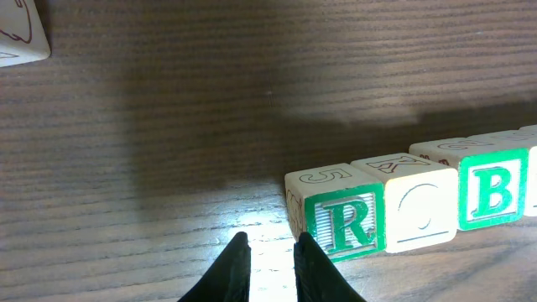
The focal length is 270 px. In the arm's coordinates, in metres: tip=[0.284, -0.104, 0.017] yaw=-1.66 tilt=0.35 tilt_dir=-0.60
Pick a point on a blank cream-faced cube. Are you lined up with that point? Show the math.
Blank cream-faced cube: at (420, 180)
Going straight down, the gripper lands at: (257, 216)
Error right in the image ≈ 0.056 m
Error up in the image ≈ 0.023 m
Image right, in the arm's axes = (cos(yaw), sin(yaw)) = (cos(-1.66), sin(-1.66)) = (-0.089, -0.996)
Image up, in the arm's axes = (-sin(yaw), cos(yaw)) = (0.996, -0.089)
Move = error right * image right + error up * image up = 0.056 * (-0.089, -0.996) + 0.023 * (0.996, -0.089) = (0.018, -0.058) m
Goal = tip + move = (0.284, -0.104) + (0.018, -0.058) = (0.302, -0.162) m
Distance to move = sqrt(0.018^2 + (-0.058)^2) = 0.061 m
Lined up (within 0.02 m)? 0.061 >= 0.02, so no
